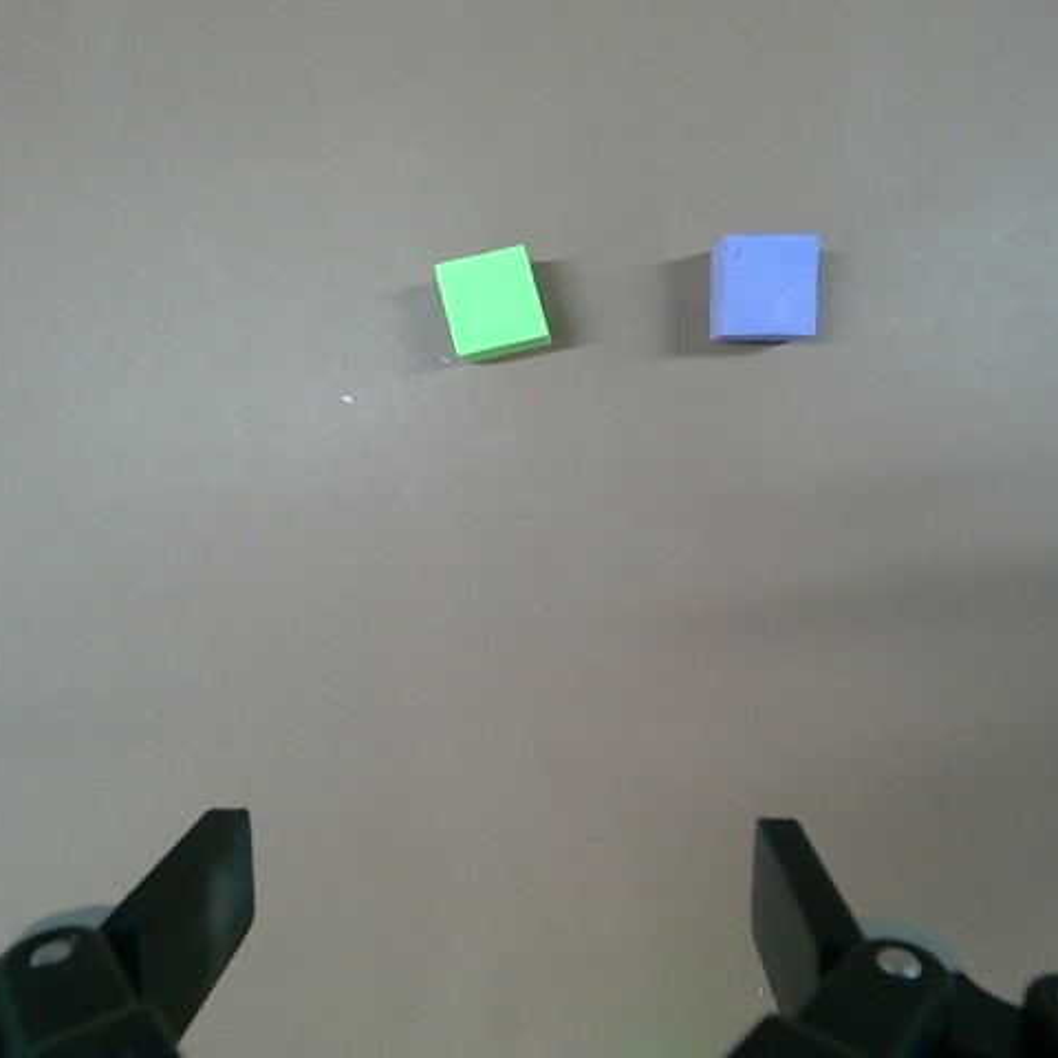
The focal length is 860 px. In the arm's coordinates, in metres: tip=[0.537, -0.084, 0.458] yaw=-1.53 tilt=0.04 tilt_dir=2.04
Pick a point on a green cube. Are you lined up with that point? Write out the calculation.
Green cube: at (492, 303)
Spot straight below the gripper: (565, 558)
Error right in the picture ≈ -0.042 m
Error up in the picture ≈ 0.173 m
Picture right, in the arm's axes = (cos(yaw), sin(yaw)) = (cos(-1.53), sin(-1.53)) = (0.041, -0.999)
Picture up, in the arm's axes = (-sin(yaw), cos(yaw)) = (0.999, 0.041)
Move = error right · picture right + error up · picture up = -0.042 · (0.041, -0.999) + 0.173 · (0.999, 0.041) = (0.171, 0.049) m
New position = tip + move = (0.537, -0.084) + (0.171, 0.049) = (0.708, -0.035) m
Length of the move = √(0.171² + 0.049²) = 0.178 m
Lined up (within 0.02 m)? 0.178 ≥ 0.02, so no
